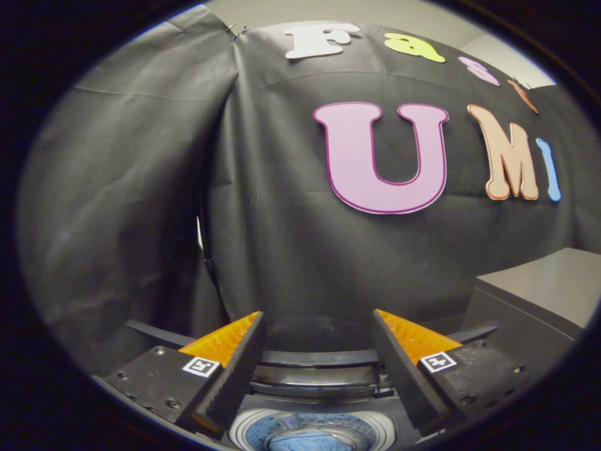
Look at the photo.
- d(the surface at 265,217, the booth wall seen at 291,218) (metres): 0.051
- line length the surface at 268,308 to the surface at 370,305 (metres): 0.217
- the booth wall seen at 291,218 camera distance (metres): 0.397
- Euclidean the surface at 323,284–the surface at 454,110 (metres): 0.553
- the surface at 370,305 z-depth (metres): 0.372
